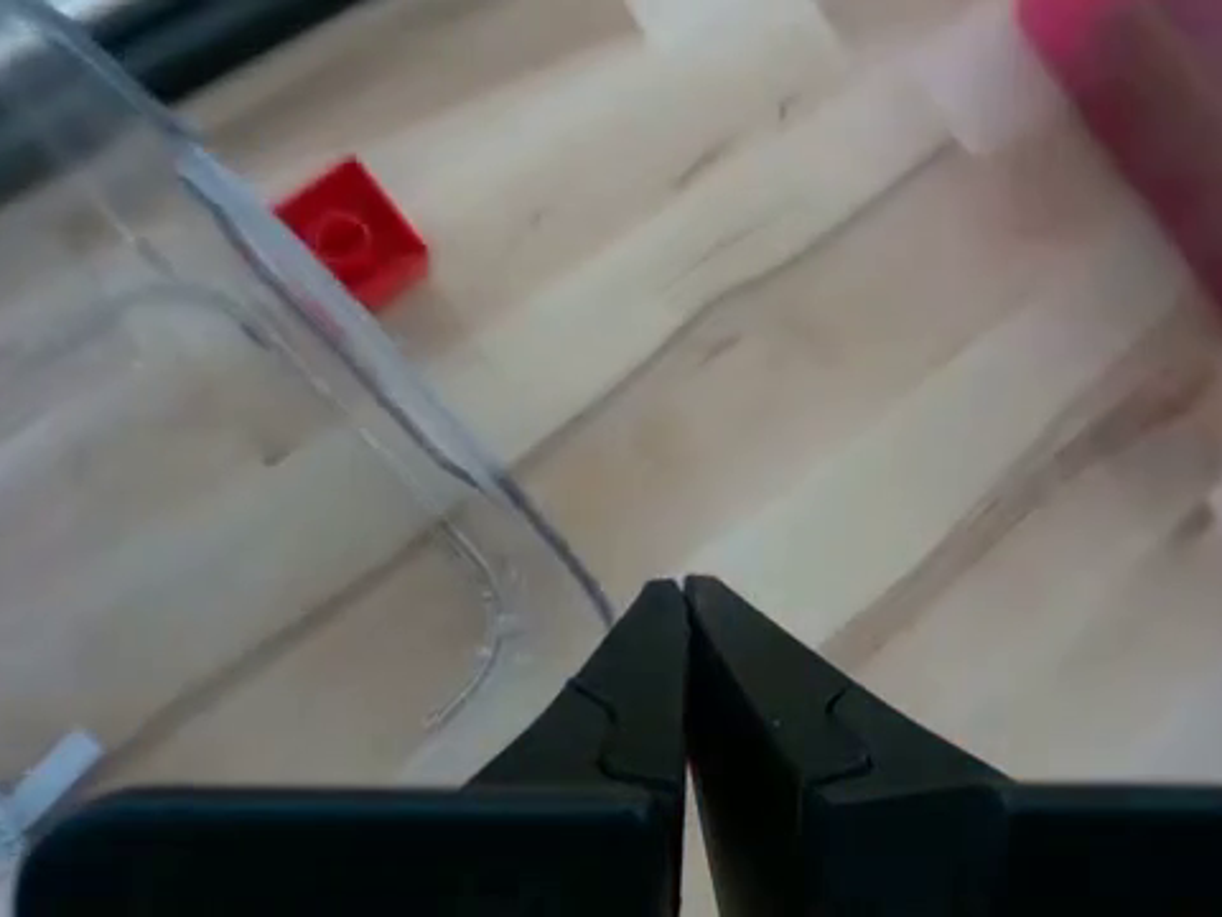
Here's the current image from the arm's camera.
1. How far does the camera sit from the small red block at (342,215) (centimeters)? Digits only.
20.7
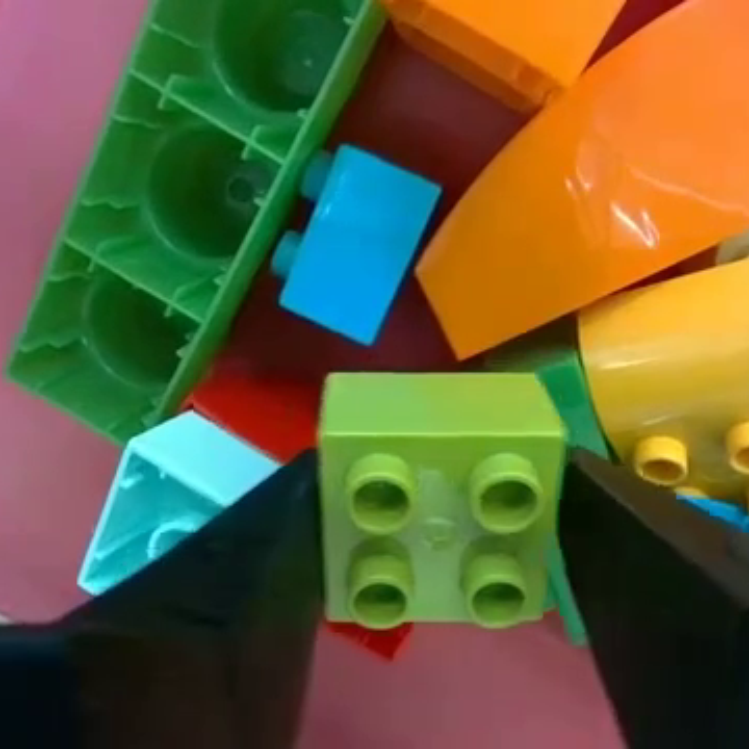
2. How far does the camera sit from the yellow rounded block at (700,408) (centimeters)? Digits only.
11.7
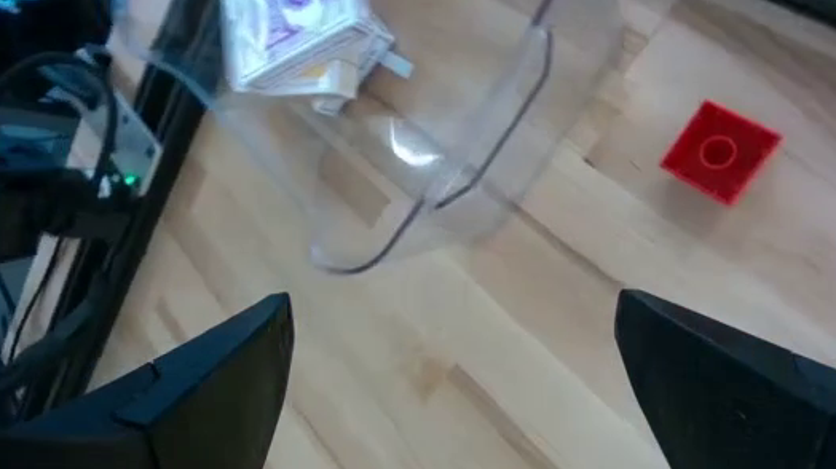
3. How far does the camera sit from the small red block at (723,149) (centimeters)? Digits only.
20.6
